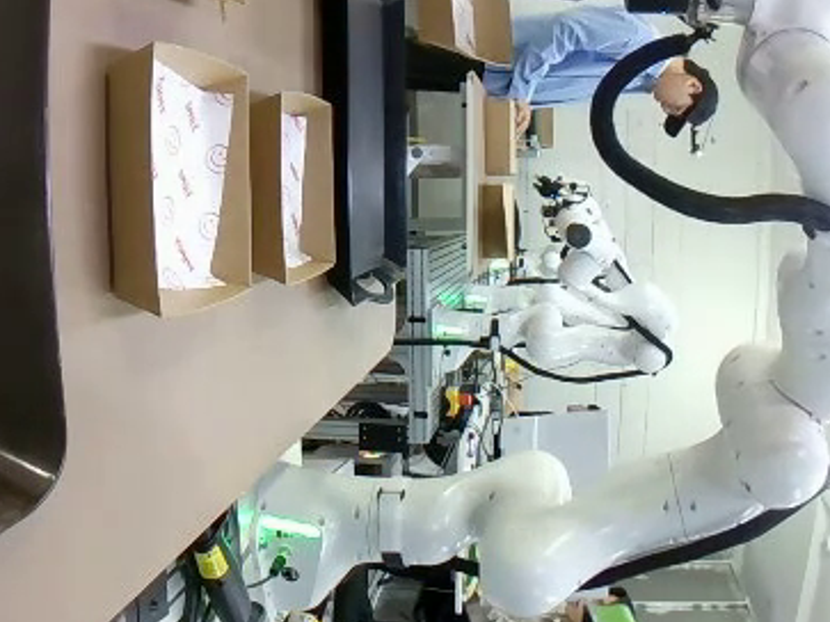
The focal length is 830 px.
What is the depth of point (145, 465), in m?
0.47
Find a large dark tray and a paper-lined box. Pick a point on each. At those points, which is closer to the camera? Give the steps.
Large dark tray: pixel (362, 1), depth ≈ 83.6 cm
Paper-lined box: pixel (179, 248), depth ≈ 50.0 cm
Compare the depths: 50.0 < 83.6
Answer: paper-lined box
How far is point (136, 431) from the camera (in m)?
0.46
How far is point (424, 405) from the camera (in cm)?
260.8
